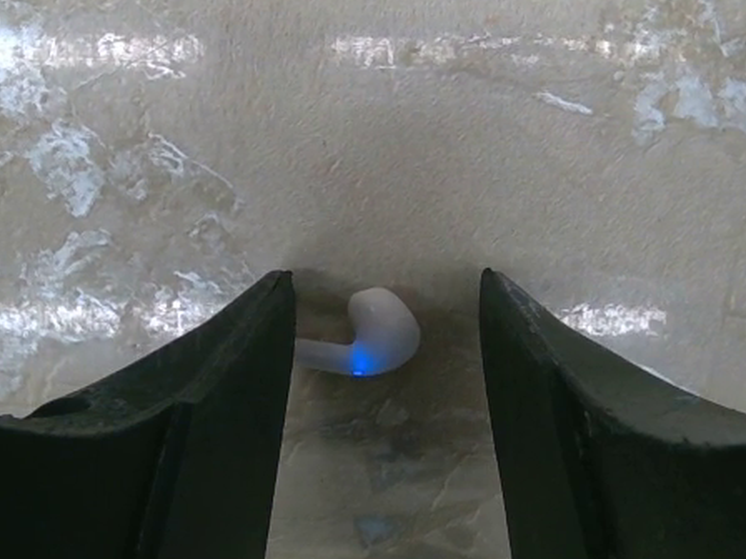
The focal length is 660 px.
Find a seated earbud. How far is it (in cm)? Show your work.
Position in the image: (385, 343)
Endpoints: (327, 370), (405, 308)
Apparent size = √((405 − 327)² + (370 − 308)²) = 100 px
Actual size ≈ 2.3 cm
Depth = focal length × actual size ÷ apparent size = 660 × 2.3 ÷ 100 = 15.2 cm
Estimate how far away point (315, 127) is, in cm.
14.8
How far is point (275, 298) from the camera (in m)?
0.124
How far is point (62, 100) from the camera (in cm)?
14.8
